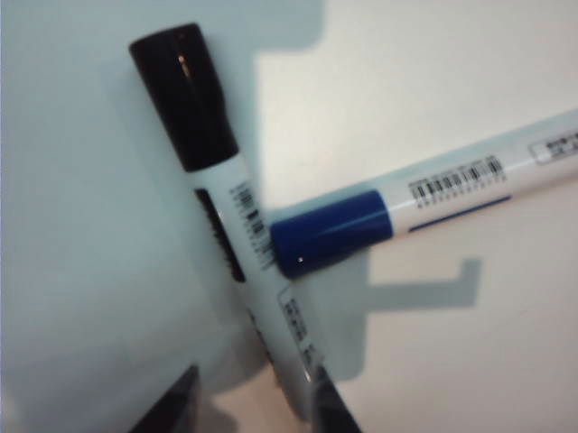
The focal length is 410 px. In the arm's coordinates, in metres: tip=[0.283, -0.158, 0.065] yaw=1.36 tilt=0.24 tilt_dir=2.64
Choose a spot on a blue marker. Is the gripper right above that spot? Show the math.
Blue marker: at (472, 178)
Going straight down, the gripper lands at: (258, 331)
Offset right in the picture ≈ 0.055 m
Offset up in the picture ≈ 0.044 m
Picture right, in the arm's axes = (cos(yaw), sin(yaw)) = (cos(1.36), sin(1.36)) = (0.209, 0.978)
Picture up, in the arm's axes = (-sin(yaw), cos(yaw)) = (-0.978, 0.209)
Move = offset right × picture right + offset up × picture up = 0.055 × (0.209, 0.978) + 0.044 × (-0.978, 0.209) = (-0.032, 0.063) m
Goal = tip + move = (0.283, -0.158) + (-0.032, 0.063) = (0.251, -0.095) m
Length of the move = √((-0.032)² + 0.063²) = 0.071 m
Lined up (within 0.02 m)? 0.071 ≥ 0.02, so no
